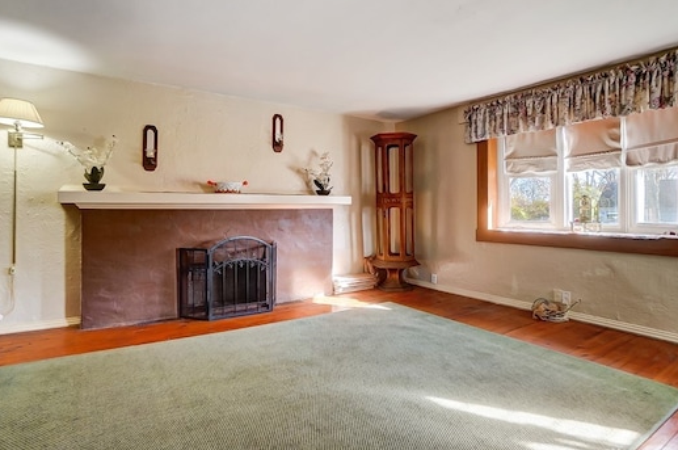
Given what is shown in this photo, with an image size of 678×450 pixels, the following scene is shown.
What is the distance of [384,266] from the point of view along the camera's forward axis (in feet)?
15.4

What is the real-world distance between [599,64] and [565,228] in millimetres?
1543

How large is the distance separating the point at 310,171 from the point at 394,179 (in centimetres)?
119

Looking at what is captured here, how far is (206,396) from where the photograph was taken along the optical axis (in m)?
2.00

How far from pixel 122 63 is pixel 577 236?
4.43m

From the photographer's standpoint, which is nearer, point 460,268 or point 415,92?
point 415,92

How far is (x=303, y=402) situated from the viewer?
1.98 metres

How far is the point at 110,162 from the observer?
3.32m

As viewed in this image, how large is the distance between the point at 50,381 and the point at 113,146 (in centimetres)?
208

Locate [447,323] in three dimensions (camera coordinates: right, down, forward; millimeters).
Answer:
(991, 894, 3411)

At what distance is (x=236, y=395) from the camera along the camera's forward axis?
2031 mm

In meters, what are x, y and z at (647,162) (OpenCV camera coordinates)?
(2.60, -0.54, 3.13)

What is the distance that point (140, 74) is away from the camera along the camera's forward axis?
3.21m

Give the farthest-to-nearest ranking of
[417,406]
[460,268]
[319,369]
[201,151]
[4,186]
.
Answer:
[460,268], [201,151], [4,186], [319,369], [417,406]

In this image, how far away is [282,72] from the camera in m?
3.21

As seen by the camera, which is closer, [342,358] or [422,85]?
[342,358]

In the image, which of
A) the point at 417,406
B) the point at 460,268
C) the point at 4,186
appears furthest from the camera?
the point at 460,268

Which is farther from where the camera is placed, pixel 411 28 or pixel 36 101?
pixel 36 101

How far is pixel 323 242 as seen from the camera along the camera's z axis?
176 inches

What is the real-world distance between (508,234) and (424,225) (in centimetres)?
120

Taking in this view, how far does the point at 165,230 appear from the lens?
3.47 m

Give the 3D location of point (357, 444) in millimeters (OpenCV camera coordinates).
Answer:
(75, 953, 1636)

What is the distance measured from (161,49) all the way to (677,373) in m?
4.24
